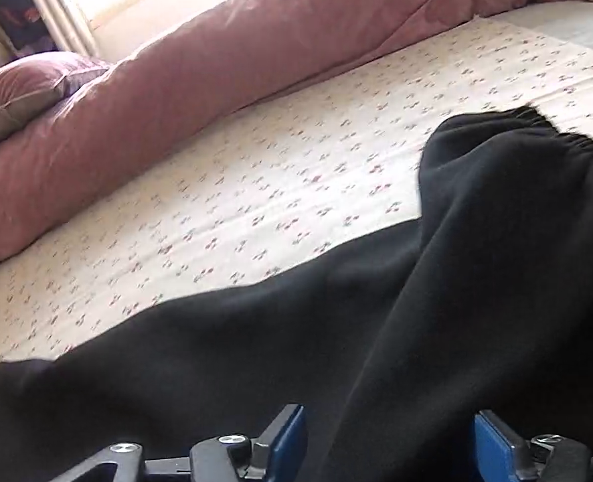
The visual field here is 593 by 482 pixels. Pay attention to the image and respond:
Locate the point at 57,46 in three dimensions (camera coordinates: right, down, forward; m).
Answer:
(-1.262, -1.011, 2.226)

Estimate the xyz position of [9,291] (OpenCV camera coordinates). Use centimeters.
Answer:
(-42.6, 5.9, 64.4)

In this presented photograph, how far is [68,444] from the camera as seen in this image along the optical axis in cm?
24.9

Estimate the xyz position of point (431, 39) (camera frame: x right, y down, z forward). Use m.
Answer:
(0.197, -0.319, 0.715)

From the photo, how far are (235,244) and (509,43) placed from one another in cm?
43.0

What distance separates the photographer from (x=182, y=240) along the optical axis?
0.466 meters

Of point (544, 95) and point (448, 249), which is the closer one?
point (448, 249)

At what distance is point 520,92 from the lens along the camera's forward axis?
43.7 cm

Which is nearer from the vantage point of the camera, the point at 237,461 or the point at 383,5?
the point at 237,461

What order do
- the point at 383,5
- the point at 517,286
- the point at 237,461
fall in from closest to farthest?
the point at 237,461 → the point at 517,286 → the point at 383,5

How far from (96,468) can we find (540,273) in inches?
5.80

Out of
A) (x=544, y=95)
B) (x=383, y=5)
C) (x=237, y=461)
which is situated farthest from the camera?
(x=383, y=5)

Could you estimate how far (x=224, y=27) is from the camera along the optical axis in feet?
2.365

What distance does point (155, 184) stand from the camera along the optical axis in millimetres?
674

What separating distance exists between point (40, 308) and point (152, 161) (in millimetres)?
312

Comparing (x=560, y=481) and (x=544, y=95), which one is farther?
(x=544, y=95)

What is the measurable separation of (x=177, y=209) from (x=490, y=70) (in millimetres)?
381

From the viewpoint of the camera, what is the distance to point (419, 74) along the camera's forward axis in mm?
583

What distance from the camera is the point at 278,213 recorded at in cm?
42.1

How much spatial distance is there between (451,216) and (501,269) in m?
0.034

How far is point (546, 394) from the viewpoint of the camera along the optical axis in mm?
141

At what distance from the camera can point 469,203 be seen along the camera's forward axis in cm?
18.8

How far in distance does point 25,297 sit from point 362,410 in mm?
594
